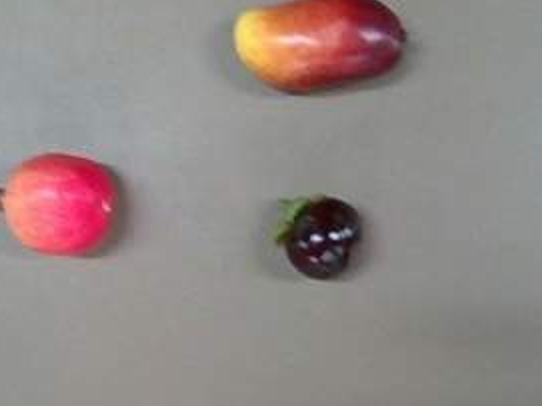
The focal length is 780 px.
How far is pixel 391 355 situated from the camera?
61.4 cm

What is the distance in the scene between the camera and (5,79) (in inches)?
24.46

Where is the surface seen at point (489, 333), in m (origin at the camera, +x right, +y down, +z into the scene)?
(0.173, 0.104, 0.613)

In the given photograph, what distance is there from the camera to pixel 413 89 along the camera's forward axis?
61.6 centimetres

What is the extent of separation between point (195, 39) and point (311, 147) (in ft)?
0.400

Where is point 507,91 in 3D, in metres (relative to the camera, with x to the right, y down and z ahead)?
(0.181, -0.084, 0.615)

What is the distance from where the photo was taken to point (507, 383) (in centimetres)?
61.3

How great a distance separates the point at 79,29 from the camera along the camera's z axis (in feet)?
2.037

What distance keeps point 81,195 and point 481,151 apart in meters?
0.306

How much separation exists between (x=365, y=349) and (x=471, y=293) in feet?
0.310

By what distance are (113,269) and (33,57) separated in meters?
0.176

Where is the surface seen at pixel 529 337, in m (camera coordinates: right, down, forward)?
(0.205, 0.107, 0.613)

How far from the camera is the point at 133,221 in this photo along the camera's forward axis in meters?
0.618

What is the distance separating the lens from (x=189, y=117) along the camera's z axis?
61.8 cm

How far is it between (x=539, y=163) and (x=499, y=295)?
0.106 m

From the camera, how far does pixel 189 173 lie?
0.618 m

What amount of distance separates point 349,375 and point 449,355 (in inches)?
3.20

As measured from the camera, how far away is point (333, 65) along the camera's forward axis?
22.35 inches
